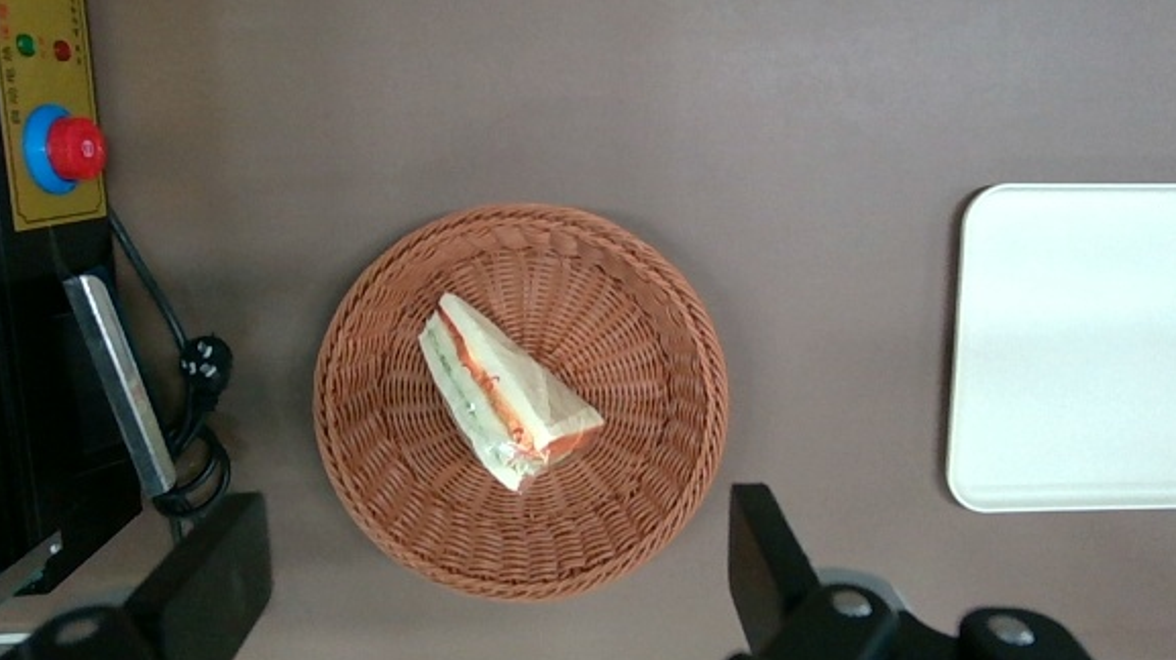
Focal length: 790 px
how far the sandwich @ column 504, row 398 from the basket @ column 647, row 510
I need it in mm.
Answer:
160 mm
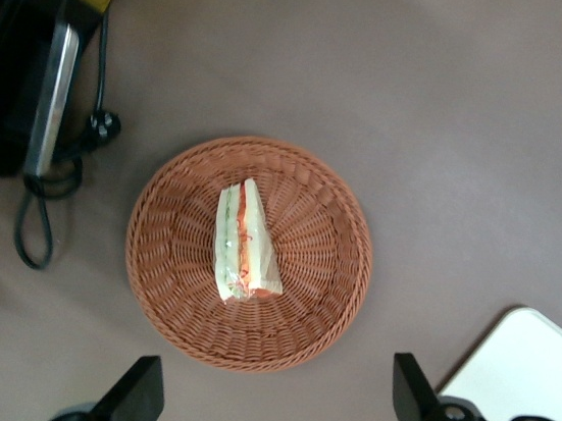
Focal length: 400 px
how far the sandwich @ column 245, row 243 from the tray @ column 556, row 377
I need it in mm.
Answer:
492 mm
